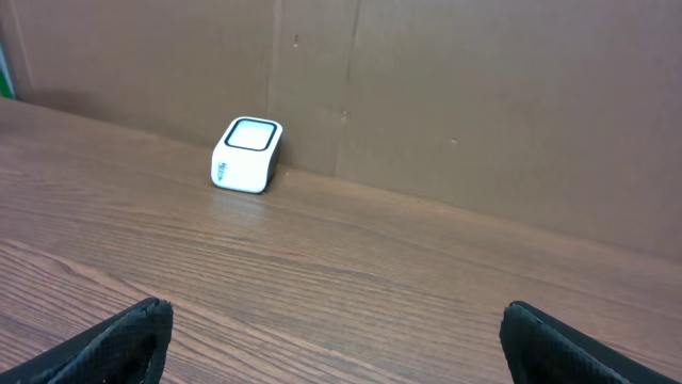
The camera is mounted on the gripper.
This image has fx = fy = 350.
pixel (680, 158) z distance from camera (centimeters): 49.5
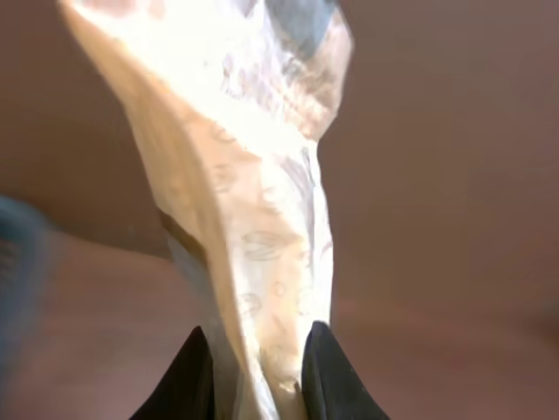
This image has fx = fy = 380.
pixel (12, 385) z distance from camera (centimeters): 48.2
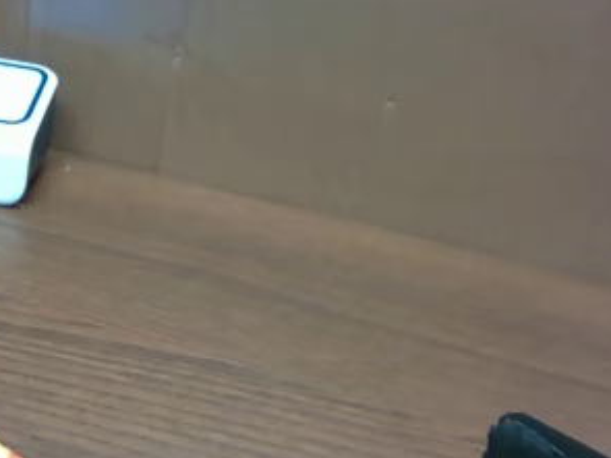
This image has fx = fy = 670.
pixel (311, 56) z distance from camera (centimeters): 58.8
